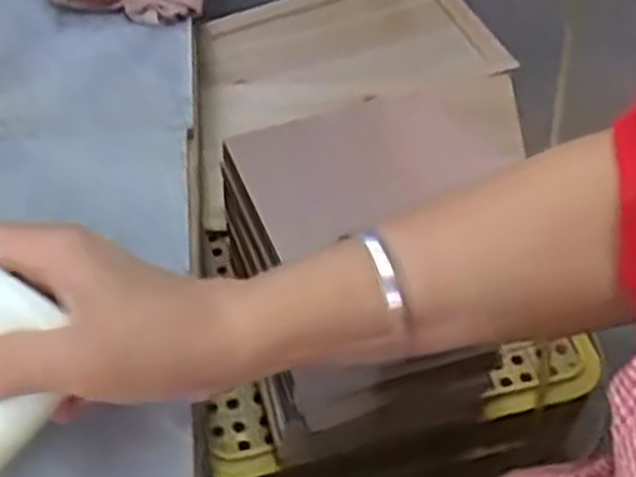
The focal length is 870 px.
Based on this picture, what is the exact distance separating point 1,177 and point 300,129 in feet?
1.710

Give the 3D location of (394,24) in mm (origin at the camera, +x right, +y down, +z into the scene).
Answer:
(98, -281, 1158)

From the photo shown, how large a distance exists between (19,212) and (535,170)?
0.918 ft

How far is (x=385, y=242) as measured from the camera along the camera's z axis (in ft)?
1.262

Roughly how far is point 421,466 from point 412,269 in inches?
21.26

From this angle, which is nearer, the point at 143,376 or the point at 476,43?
the point at 143,376

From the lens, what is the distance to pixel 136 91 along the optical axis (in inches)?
20.78

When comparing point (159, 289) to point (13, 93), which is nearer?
point (159, 289)

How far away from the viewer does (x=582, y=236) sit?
38.6 centimetres

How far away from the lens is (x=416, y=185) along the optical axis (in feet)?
3.549

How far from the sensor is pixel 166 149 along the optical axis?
0.507 meters

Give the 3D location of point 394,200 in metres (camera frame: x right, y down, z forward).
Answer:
(0.091, -0.047, 1.078)

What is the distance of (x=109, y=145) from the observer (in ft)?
1.665

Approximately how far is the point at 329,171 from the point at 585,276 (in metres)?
0.647

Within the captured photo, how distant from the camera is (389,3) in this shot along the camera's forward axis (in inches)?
46.11

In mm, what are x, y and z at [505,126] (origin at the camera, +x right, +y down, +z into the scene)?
(227, -137, 1097)

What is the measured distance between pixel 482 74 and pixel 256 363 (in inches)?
30.65

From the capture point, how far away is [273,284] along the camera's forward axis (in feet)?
1.204

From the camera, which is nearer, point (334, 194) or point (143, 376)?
point (143, 376)

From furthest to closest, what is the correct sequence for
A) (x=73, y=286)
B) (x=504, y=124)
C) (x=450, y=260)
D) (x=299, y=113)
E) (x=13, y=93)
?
(x=504, y=124) > (x=299, y=113) > (x=13, y=93) > (x=450, y=260) > (x=73, y=286)

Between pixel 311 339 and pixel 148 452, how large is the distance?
9.0 cm

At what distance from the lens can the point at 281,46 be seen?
113.1 centimetres

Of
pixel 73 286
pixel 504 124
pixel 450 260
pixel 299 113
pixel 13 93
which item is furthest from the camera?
pixel 504 124
